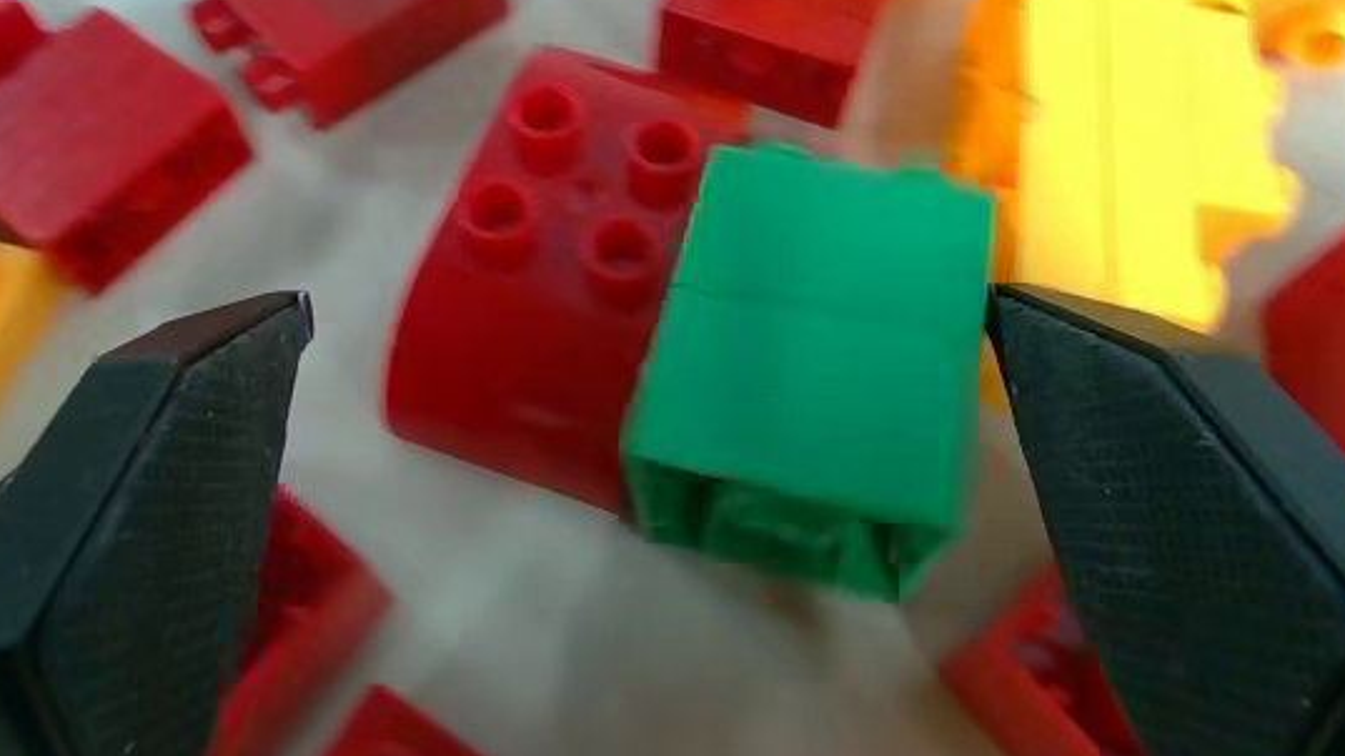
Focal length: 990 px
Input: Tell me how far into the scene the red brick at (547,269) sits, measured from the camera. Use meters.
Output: 0.111 meters
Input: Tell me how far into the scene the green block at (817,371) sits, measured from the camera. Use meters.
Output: 0.094 meters
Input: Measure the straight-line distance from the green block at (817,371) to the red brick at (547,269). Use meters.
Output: 0.033 meters
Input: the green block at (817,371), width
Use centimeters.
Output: 3.1 centimeters
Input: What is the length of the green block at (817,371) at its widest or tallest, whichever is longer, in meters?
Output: 0.044 meters
